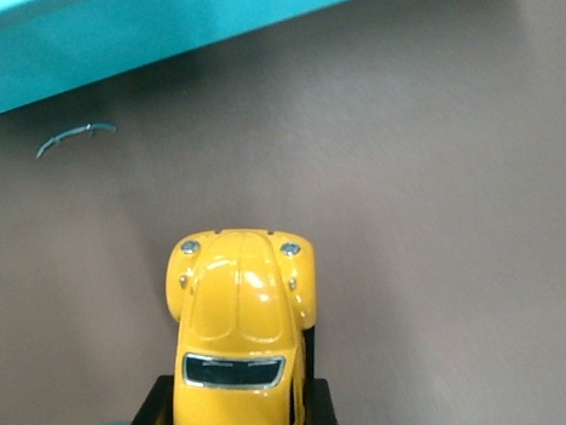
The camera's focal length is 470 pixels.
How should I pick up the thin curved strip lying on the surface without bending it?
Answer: Pinch it lightly
i need the depth for the spot at pixel (365, 12)
Answer in m. Answer in JSON.
Answer: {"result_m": 0.217}
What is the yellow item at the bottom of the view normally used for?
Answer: It is a toy car, used for play or display.
Camera distance of the car near (238, 359) (m)? Answer in JSON.
Answer: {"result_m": 0.134}
How much further away from here is the spot at pixel (535, 174) than the spot at pixel (154, 419) (m)? Answer in JSON.
Answer: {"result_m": 0.090}
From where the camera stands, is the spot at pixel (330, 229) or the spot at pixel (298, 363) closer? Answer in JSON.
Answer: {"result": "spot at pixel (298, 363)"}
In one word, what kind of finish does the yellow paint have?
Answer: Glossy
